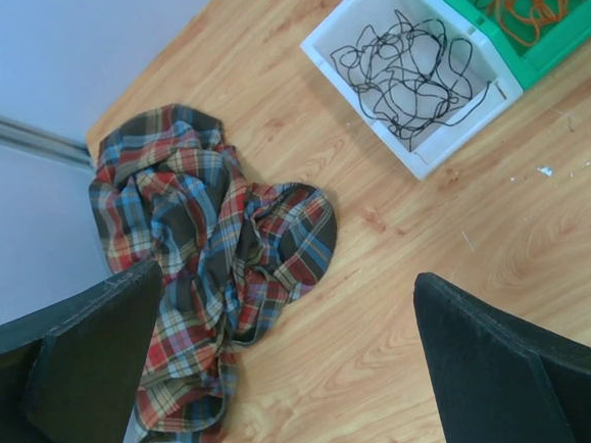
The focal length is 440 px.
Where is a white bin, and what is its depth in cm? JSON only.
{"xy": [420, 155], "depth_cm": 41.6}
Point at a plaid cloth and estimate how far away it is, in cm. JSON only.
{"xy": [237, 236], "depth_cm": 47.5}
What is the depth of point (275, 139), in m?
0.550
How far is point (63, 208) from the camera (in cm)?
65.1
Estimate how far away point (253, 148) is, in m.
0.563
